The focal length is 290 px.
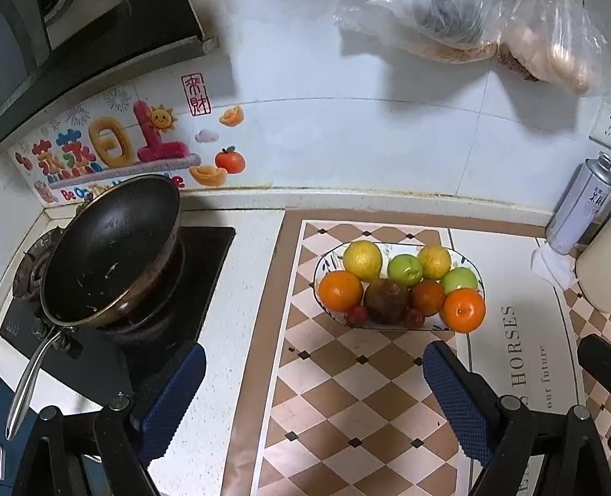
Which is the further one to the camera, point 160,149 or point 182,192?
point 182,192

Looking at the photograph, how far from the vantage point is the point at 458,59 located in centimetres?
28.2

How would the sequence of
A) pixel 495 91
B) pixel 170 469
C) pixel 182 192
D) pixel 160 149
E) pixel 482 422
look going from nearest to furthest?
pixel 482 422 → pixel 170 469 → pixel 495 91 → pixel 160 149 → pixel 182 192

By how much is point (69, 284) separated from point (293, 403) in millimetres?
458

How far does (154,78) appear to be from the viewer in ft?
1.296

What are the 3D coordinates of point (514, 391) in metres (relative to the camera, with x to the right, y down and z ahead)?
(0.320, 0.216, 0.311)

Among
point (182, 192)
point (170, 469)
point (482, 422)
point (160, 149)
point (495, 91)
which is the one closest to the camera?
point (482, 422)

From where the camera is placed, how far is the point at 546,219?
1.606 ft

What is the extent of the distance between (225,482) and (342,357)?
9.97 inches

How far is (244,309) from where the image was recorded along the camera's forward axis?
1.499 ft

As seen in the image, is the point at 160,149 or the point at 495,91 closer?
the point at 495,91

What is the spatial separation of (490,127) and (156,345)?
685 millimetres

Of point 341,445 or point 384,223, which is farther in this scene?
point 384,223

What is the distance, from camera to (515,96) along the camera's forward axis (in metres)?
0.329

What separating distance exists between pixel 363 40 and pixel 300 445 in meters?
0.568

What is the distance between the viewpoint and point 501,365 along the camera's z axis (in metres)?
0.342

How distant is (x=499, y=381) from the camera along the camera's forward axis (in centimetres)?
32.6

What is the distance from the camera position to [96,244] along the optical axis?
0.475m

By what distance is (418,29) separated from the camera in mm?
218

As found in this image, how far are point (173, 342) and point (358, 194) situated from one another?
435 millimetres

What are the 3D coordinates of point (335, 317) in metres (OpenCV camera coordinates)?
(0.042, 0.100, 0.401)

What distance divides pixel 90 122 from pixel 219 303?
20.02 inches

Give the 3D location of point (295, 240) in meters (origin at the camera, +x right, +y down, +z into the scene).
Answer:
(-0.018, -0.015, 0.544)
